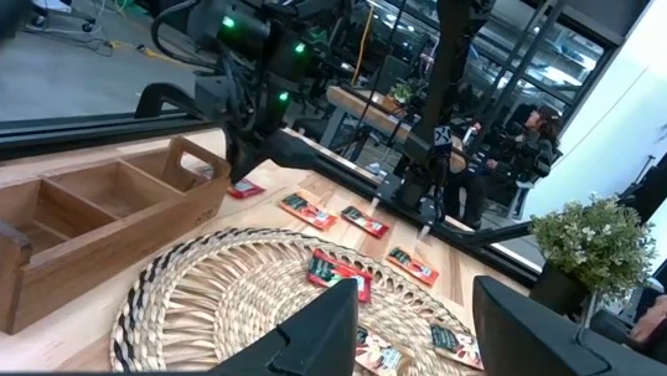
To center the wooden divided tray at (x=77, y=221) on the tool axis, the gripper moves 25.3 cm to the left and 4.8 cm down.
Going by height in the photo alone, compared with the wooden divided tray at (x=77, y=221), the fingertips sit lower.
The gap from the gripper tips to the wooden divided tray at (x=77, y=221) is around 32.7 cm.
